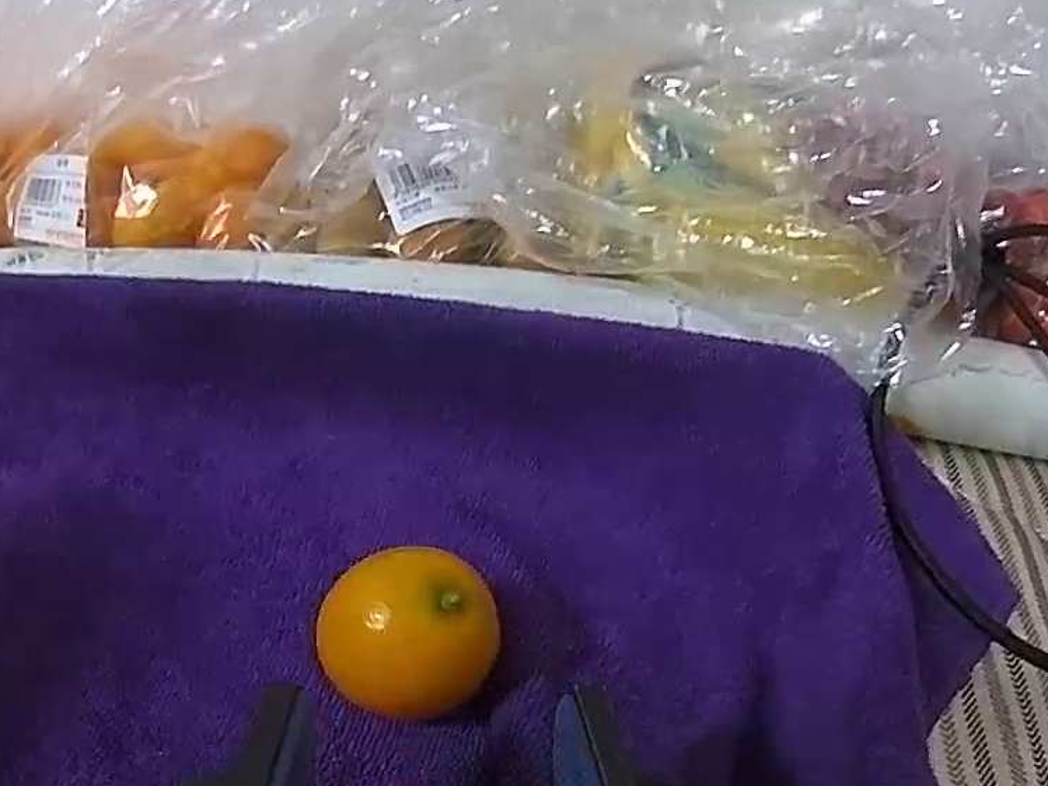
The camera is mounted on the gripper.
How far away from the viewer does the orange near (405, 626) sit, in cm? It's about 15.3 centimeters away.
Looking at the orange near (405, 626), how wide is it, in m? I'd say 0.035 meters.
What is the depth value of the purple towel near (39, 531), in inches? It's 8.3 inches away.
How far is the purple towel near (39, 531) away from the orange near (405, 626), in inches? Approximately 4.5 inches.
